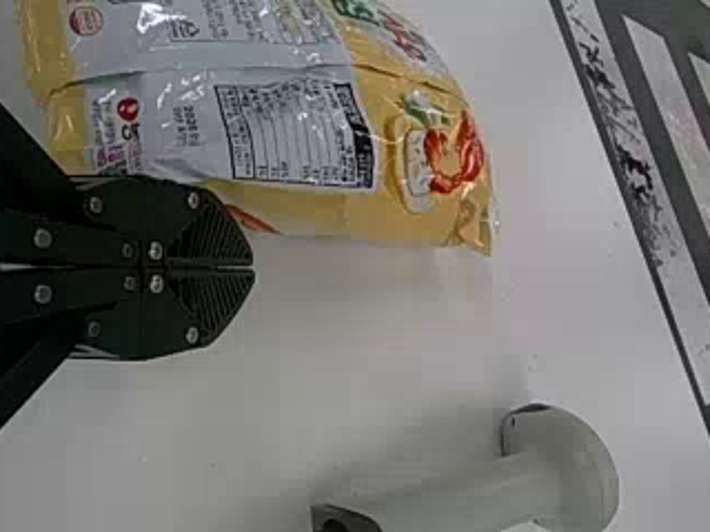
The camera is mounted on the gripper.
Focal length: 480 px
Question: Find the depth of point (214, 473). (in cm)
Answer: 21.2cm

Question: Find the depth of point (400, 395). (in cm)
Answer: 27.0cm

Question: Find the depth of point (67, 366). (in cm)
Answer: 19.9cm

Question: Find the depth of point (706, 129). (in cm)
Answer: 297.6cm

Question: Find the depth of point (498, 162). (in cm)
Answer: 39.0cm

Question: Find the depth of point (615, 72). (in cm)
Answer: 247.3cm

